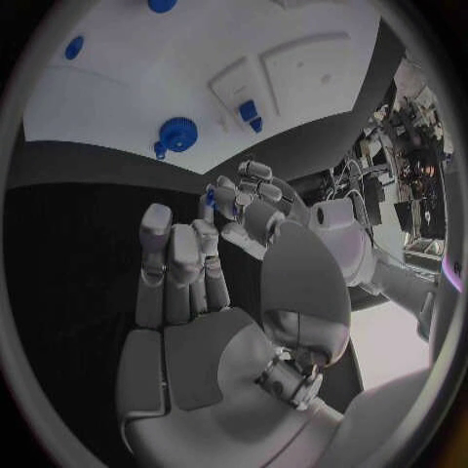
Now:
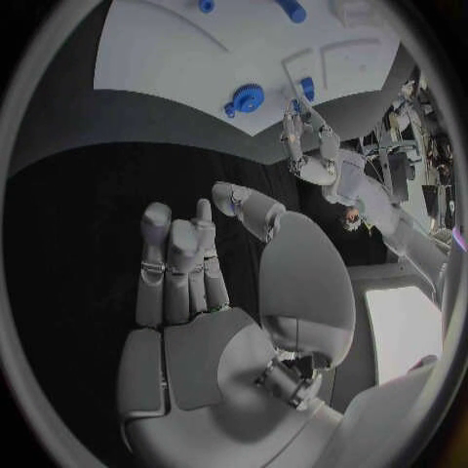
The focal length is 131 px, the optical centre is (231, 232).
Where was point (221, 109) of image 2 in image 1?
[152, 149]
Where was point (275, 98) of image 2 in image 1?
[213, 134]
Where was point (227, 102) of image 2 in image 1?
[155, 142]
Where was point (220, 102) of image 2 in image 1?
[150, 142]
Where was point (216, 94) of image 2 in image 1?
[139, 134]
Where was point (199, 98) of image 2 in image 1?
[121, 141]
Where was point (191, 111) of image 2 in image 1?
[120, 153]
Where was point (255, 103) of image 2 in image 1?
[186, 141]
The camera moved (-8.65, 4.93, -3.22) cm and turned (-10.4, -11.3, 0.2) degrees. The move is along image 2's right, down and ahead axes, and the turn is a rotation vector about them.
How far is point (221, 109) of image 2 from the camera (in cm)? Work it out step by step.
Same point in image 1: (152, 149)
Lens distortion: too large to triangulate
Depth ≈ 22.6 cm
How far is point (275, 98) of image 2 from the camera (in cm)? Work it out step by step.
Same point in image 1: (213, 134)
Lens distortion: too large to triangulate
Depth ≈ 21.4 cm
